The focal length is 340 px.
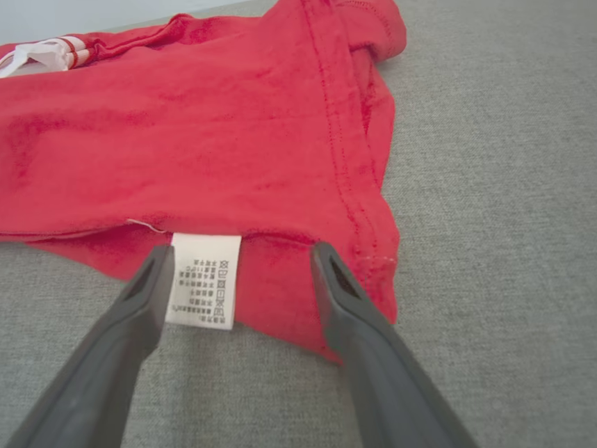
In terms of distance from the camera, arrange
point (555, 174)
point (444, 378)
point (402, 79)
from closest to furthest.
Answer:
point (444, 378) < point (555, 174) < point (402, 79)

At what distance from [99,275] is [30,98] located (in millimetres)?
121

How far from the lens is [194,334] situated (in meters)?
0.121

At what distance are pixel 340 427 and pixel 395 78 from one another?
0.192m

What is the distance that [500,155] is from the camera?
170 millimetres

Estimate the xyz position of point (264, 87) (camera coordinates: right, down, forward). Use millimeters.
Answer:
(-19, -77, 197)

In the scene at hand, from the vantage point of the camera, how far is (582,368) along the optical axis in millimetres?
114

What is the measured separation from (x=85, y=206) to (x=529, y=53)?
10.70 inches

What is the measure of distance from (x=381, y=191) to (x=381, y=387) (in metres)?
0.106

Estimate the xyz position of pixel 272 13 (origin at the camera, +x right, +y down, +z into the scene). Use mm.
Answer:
(-16, -132, 221)

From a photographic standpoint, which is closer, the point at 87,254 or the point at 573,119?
the point at 87,254

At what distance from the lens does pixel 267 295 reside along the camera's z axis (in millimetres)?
125

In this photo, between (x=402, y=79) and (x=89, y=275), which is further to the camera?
(x=402, y=79)

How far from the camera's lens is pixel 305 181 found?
0.521 feet

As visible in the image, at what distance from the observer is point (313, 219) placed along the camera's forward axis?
141 millimetres

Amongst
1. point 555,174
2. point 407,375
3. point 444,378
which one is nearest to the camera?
point 407,375

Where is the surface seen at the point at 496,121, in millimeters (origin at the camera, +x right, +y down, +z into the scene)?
(98, -51, 185)

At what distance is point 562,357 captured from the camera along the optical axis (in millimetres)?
117

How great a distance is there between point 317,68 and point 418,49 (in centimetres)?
8.6

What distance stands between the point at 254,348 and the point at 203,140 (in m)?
0.109

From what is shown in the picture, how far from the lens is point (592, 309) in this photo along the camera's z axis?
0.411 ft

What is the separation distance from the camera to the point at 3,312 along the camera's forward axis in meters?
0.127

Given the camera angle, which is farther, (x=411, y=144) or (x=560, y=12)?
(x=560, y=12)
